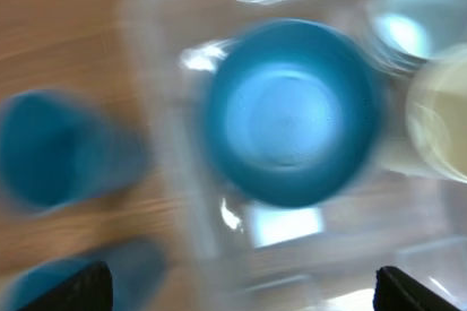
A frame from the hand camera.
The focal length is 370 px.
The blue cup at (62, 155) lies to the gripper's left.
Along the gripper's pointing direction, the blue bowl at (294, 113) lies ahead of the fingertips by 291mm.
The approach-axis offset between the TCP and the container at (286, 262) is 242mm.
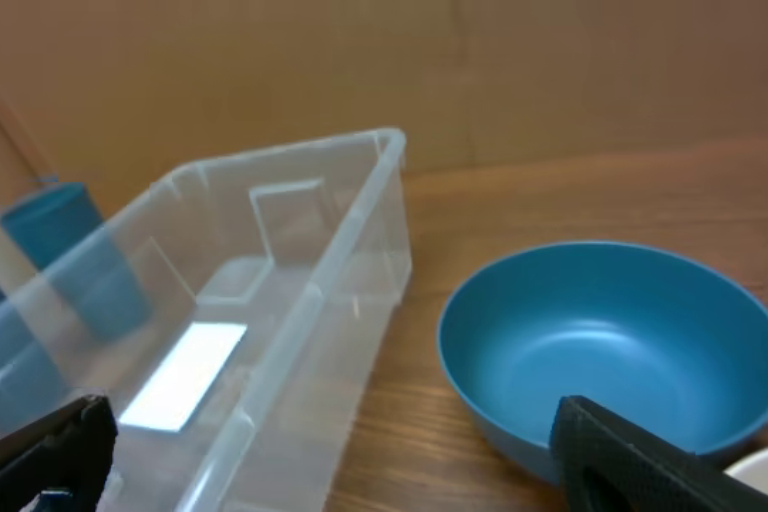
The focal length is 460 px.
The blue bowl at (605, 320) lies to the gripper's right.
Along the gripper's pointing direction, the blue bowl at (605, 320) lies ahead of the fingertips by 206mm.
